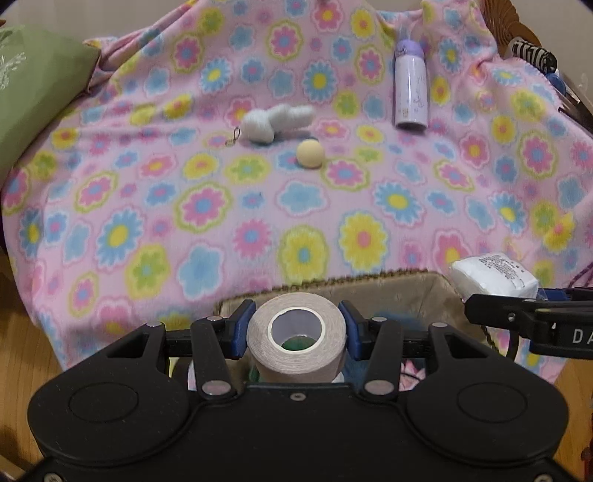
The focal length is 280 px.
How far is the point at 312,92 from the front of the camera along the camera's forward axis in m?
0.45

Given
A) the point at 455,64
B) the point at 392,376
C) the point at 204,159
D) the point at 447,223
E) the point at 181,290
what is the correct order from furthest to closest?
the point at 455,64 → the point at 204,159 → the point at 447,223 → the point at 181,290 → the point at 392,376

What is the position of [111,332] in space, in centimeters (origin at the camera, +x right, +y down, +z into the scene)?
(-18.9, 9.0, 22.0)

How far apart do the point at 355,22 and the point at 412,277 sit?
18.29 inches

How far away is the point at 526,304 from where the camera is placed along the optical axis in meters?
0.10

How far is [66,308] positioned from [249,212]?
24.0cm

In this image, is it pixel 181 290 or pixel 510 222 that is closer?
pixel 181 290

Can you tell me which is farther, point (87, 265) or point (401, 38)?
point (401, 38)

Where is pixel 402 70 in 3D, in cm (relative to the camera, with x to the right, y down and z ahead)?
(19.7, -32.8, 42.9)

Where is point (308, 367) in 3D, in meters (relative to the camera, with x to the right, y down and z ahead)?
(0.004, 0.051, 0.106)

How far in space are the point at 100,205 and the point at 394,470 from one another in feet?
1.25

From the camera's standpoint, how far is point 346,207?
30.7 cm

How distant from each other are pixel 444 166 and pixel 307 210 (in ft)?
0.85

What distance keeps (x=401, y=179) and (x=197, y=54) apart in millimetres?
416

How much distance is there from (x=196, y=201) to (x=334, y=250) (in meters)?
0.17

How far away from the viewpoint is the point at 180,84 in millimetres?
415

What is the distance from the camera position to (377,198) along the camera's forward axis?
329 mm

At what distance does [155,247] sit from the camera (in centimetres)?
26.1

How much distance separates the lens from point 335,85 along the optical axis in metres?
0.45

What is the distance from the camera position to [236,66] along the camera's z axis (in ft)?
1.35

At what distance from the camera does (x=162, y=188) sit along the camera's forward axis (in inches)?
12.45

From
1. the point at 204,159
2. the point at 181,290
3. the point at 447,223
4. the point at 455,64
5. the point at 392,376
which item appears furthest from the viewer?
the point at 455,64
